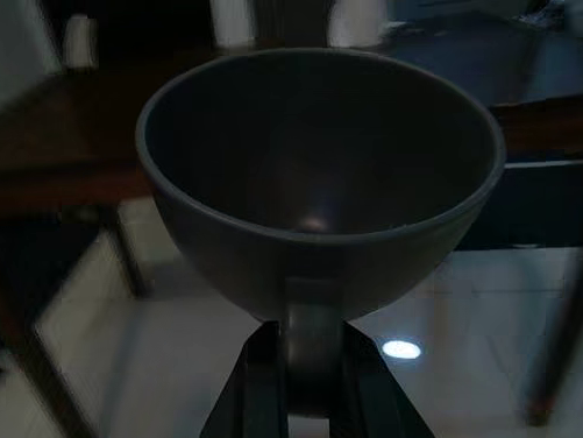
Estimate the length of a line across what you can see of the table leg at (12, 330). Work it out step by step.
Physical size ≈ 4.2 cm
Edges: (2, 337), (27, 321)
Size in pixels = √((27 − 2)² + (337 − 321)²) = 30 px
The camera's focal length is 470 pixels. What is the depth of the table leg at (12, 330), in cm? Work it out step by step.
Depth = focal length × physical size / size in pixels = 470 × 4.2 / 30 = 65.8 cm
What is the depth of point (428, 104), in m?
0.130
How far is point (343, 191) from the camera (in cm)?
16.1
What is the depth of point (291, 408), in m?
0.090
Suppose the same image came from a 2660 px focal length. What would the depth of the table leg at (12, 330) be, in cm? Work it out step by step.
Depth = focal length × physical size / size in pixels = 2660 × 4.2 / 30 = 372.4 cm
